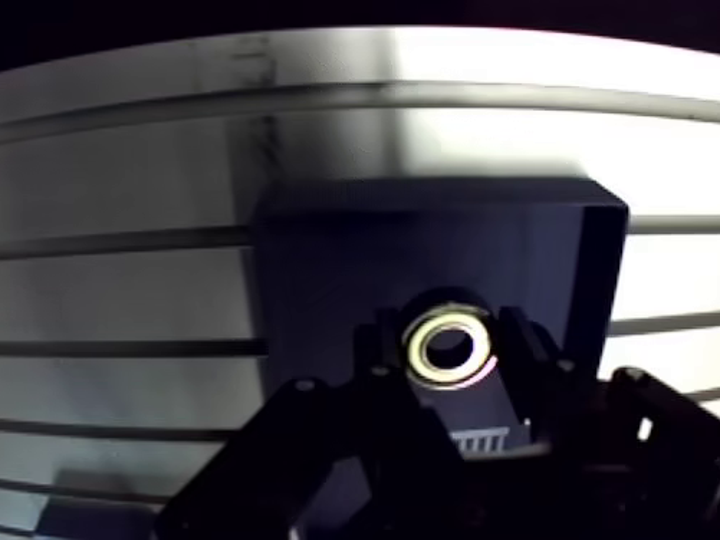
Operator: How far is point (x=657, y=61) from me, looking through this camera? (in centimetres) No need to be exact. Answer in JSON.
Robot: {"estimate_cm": 18}
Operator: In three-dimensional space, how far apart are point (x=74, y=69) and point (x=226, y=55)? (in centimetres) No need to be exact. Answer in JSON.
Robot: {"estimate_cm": 6}
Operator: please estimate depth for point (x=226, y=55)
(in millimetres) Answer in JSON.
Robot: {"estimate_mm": 173}
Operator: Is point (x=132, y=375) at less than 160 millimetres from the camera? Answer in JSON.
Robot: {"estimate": false}
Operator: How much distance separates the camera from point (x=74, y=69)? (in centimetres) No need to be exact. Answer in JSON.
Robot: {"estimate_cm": 17}
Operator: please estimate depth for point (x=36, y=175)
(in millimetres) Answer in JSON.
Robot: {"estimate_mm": 187}
